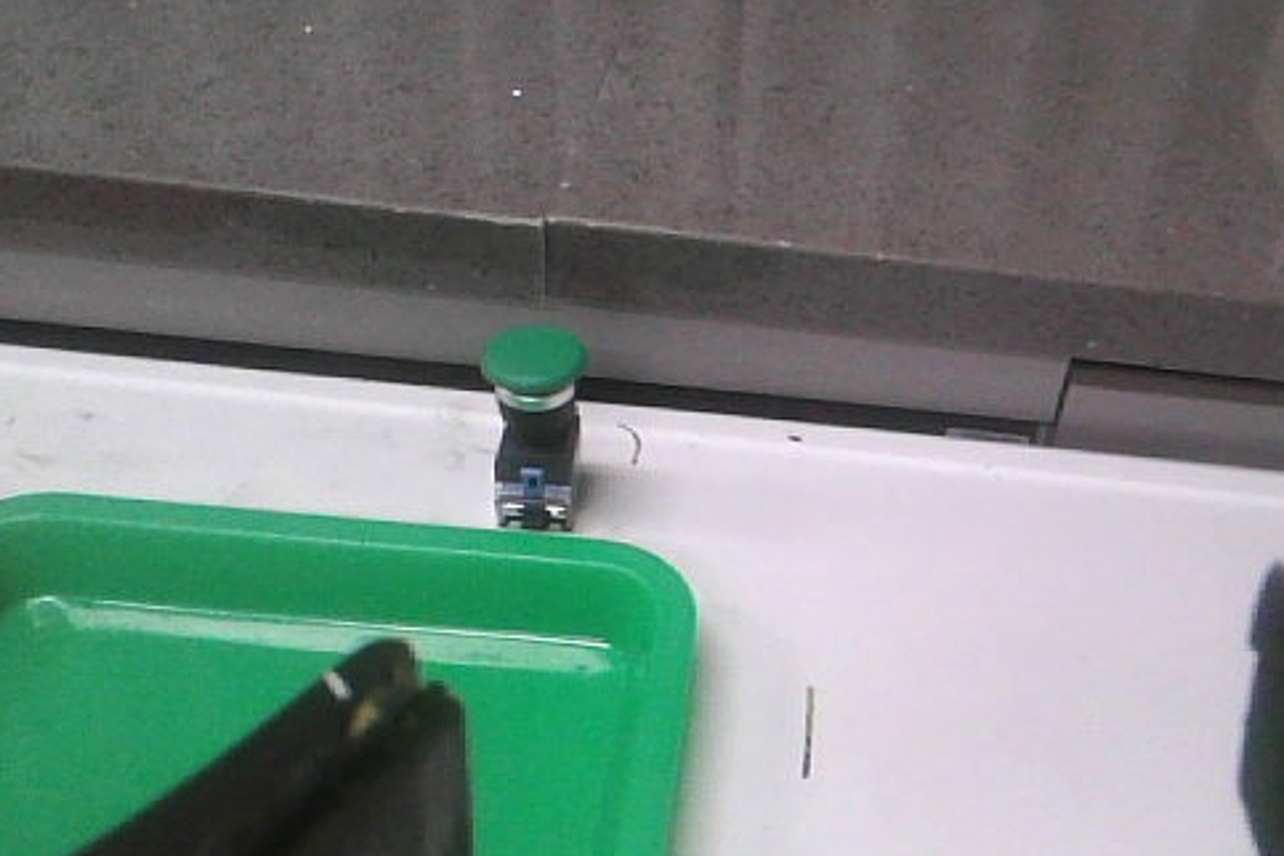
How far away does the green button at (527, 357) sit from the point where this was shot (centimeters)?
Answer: Somewhere near 48.2 cm.
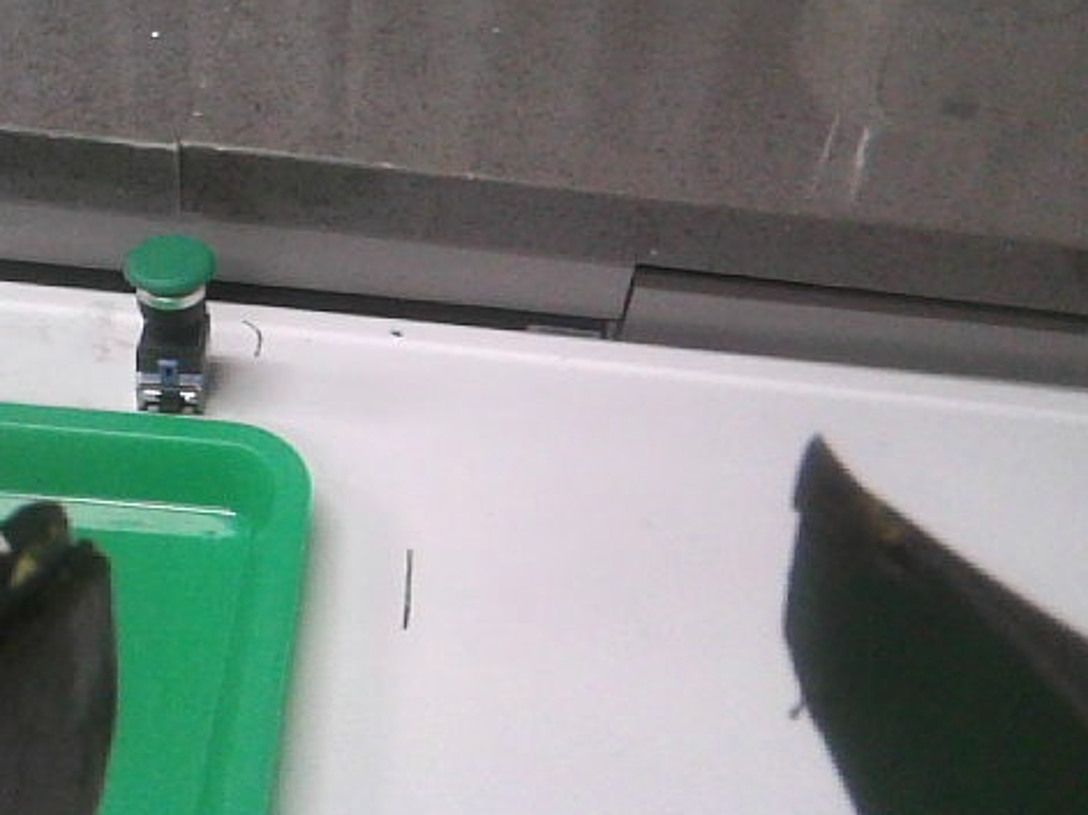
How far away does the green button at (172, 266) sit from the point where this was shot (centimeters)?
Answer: Somewhere near 48.3 cm.
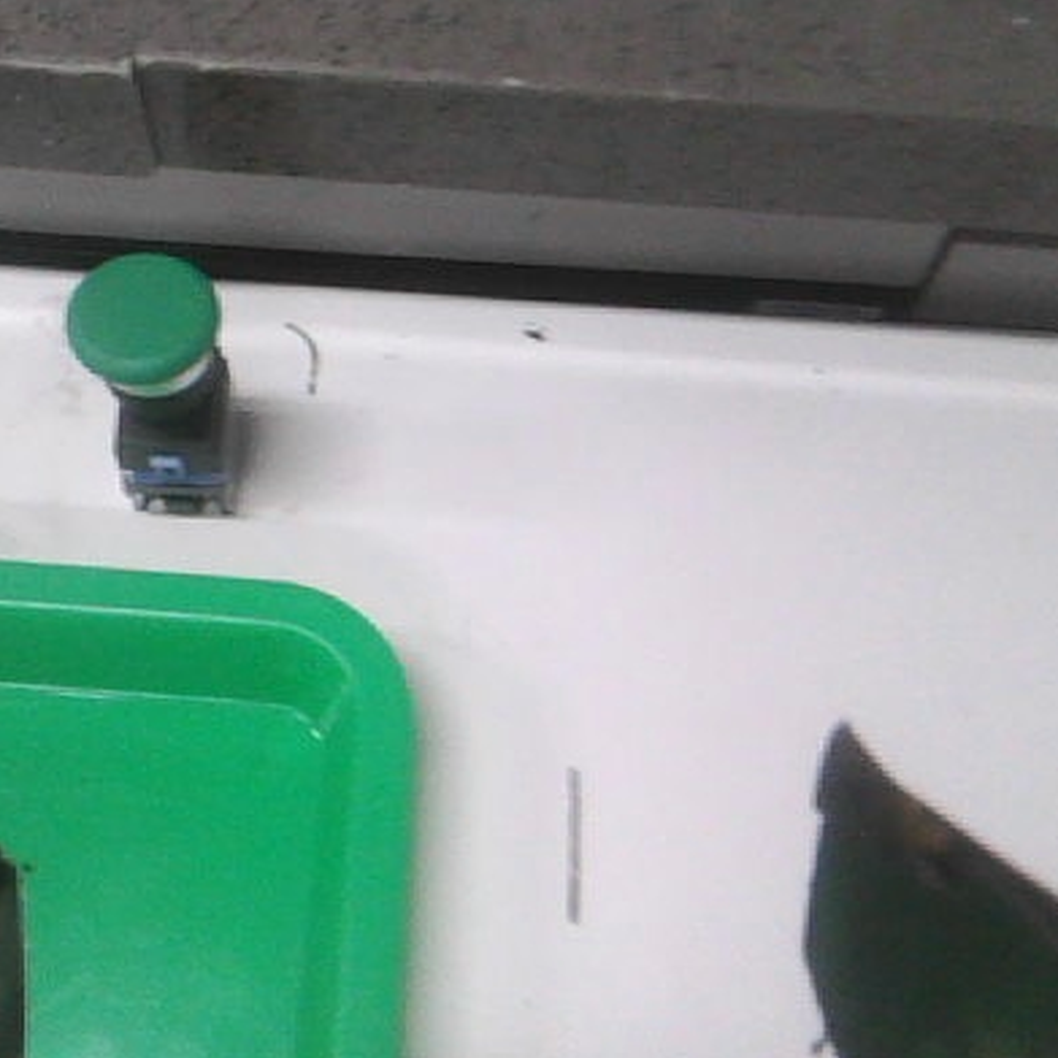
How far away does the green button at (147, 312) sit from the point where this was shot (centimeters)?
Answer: Somewhere near 32.1 cm.
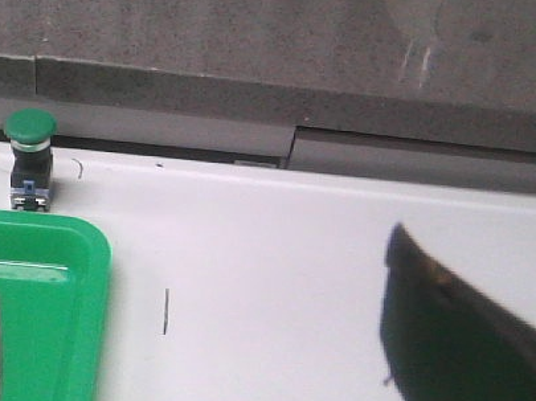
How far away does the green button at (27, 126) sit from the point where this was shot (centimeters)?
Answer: Somewhere near 48.3 cm.
